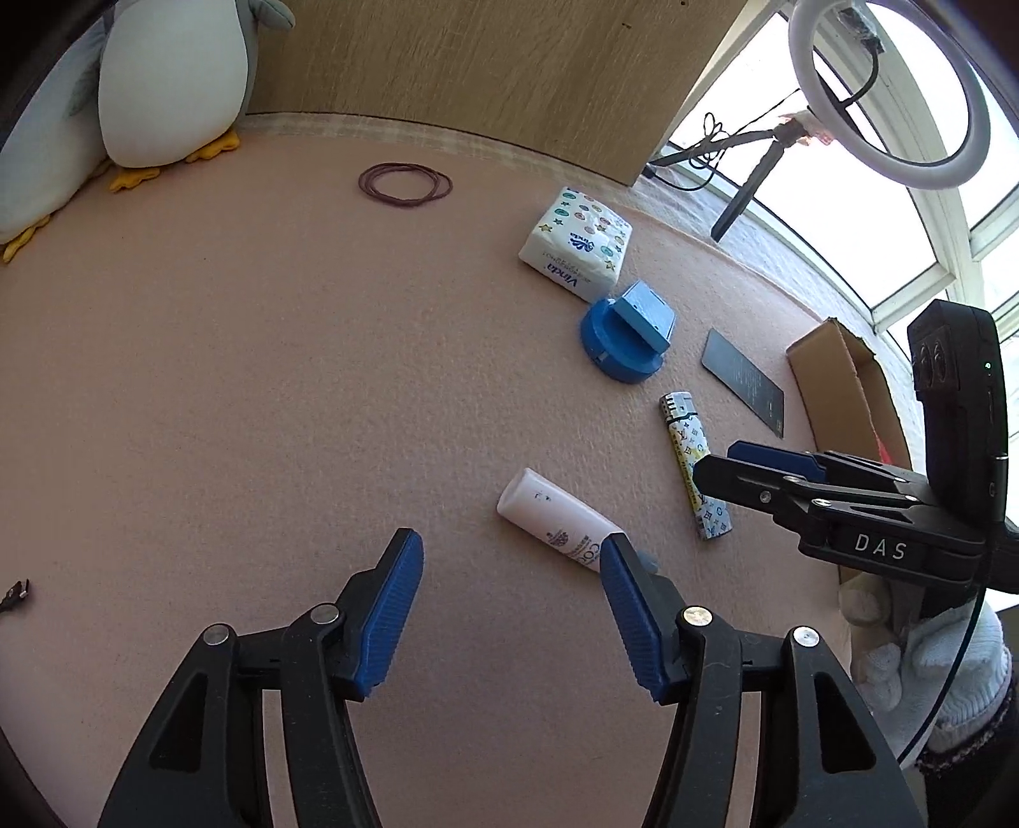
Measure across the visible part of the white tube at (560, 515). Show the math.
Actual size ≈ 2.1 cm
Edges: (543, 543), (573, 496)
Size in the image = √((573 - 543)² + (543 - 496)²) = 56 px
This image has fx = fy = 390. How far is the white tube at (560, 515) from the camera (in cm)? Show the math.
Depth = focal length · actual size / size in the image = 390 · 2.1 / 56 = 14.6 cm
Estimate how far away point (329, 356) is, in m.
0.148
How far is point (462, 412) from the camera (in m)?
0.162
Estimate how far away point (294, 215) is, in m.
0.167
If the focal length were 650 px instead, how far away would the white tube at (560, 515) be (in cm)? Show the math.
Depth = focal length · actual size / size in the image = 650 · 2.1 / 56 = 24.4 cm
